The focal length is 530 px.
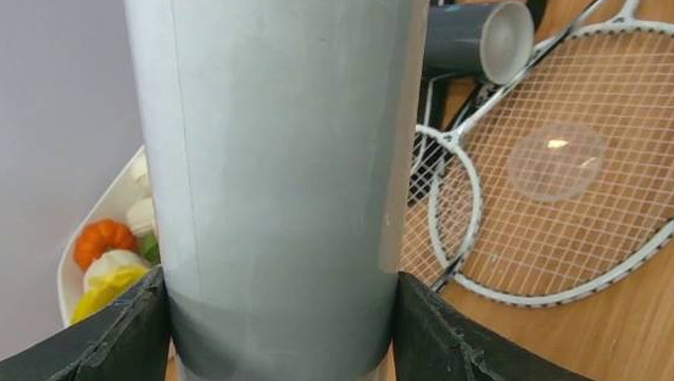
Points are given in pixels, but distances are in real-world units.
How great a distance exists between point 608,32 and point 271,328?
43.5cm

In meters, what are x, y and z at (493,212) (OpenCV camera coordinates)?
(0.121, 0.018, 0.423)

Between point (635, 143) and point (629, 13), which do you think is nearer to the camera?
point (635, 143)

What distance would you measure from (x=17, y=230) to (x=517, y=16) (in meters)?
0.61

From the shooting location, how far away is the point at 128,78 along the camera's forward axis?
71.3 centimetres

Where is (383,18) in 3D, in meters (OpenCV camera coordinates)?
(0.008, -0.032, 0.101)

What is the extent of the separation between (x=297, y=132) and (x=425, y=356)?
0.177 feet

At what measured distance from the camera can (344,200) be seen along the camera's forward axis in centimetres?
10.9

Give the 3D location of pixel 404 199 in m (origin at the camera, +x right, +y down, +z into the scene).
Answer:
(0.015, 0.002, 0.125)

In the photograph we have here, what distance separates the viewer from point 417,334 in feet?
0.39

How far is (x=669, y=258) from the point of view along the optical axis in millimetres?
336

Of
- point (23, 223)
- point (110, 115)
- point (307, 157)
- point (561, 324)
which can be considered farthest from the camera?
point (110, 115)

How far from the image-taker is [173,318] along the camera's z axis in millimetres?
125

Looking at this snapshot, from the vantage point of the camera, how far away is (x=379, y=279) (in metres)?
0.12

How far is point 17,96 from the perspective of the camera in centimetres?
61.8

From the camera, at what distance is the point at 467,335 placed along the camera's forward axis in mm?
99

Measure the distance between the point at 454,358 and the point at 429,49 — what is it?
16.40 inches

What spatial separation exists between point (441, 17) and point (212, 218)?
41.0 cm

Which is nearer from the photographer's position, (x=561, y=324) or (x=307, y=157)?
(x=307, y=157)

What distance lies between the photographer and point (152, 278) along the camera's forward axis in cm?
12.8

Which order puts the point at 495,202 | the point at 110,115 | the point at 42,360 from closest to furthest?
the point at 42,360 < the point at 495,202 < the point at 110,115

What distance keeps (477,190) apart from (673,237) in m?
0.13

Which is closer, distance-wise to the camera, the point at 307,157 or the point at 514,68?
the point at 307,157
